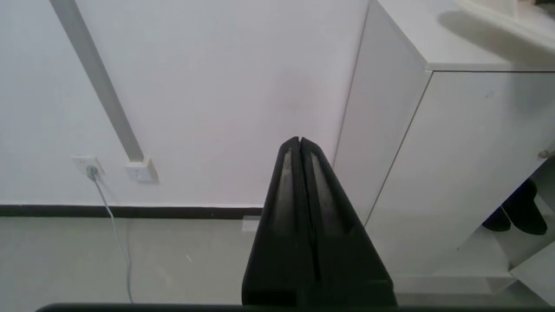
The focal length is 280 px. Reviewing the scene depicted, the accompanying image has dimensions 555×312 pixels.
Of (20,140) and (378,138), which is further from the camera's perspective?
(20,140)

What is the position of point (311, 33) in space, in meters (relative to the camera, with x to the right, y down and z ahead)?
(0.079, -0.286, 0.637)

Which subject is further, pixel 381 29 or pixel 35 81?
pixel 35 81

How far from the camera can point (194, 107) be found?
778 millimetres

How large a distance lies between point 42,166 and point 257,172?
2.400 ft

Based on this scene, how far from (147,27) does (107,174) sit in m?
0.585

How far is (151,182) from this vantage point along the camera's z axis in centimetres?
101.5

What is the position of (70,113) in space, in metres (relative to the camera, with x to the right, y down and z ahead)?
(-0.582, -0.134, 0.796)

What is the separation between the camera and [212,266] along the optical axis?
1049mm

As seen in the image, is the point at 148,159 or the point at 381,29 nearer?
the point at 381,29

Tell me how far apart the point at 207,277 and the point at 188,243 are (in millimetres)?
160

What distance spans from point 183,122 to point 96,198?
56.0 cm

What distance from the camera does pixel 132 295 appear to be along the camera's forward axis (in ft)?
3.210

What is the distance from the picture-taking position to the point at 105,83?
715 mm

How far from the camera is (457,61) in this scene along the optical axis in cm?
36.3

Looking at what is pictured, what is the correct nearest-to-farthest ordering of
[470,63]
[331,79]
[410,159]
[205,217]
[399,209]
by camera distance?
[470,63]
[410,159]
[399,209]
[331,79]
[205,217]

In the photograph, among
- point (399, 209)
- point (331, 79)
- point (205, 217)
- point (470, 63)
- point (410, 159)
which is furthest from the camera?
point (205, 217)

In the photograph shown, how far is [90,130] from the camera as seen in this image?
2.756 ft

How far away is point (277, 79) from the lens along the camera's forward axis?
71.9 cm

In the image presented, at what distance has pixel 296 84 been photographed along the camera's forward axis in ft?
2.394

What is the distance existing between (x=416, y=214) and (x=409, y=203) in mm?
58

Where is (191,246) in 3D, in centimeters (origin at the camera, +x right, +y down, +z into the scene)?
(-33.0, 33.2, 109.3)

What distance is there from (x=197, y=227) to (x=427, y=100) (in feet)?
3.243
